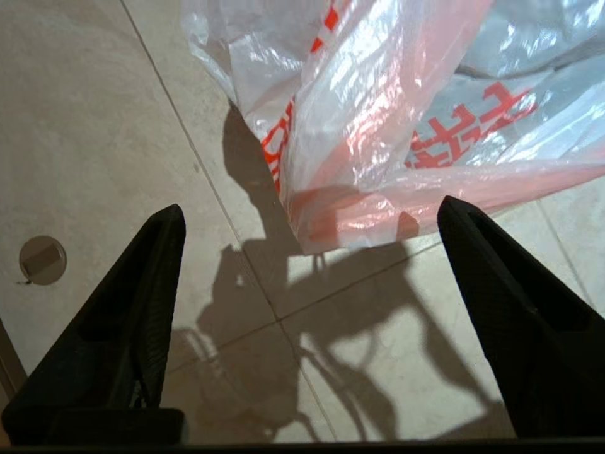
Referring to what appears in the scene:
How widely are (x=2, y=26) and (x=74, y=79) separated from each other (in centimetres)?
11.3

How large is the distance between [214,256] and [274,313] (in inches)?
3.62

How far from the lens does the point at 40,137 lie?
46.3 centimetres

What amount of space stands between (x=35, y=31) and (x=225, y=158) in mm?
275

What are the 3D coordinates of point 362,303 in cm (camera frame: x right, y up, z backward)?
(6.4, -8.4, -45.4)

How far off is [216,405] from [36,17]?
1.636 ft

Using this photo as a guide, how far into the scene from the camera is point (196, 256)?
0.459 metres

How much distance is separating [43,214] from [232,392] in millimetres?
302

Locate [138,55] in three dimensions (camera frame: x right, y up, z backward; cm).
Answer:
(-18.8, 19.6, -46.0)

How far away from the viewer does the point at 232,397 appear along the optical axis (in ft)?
1.501

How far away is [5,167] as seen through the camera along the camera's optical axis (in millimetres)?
463

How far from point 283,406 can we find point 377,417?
104 millimetres

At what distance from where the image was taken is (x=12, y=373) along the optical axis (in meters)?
0.451

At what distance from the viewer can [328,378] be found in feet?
1.493

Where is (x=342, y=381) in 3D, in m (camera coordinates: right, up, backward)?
(0.043, -0.171, -0.455)

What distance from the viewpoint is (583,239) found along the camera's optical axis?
44.8cm

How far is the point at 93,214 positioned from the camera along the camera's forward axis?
1.511 feet

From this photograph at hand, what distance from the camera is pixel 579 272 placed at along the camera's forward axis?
1.472ft
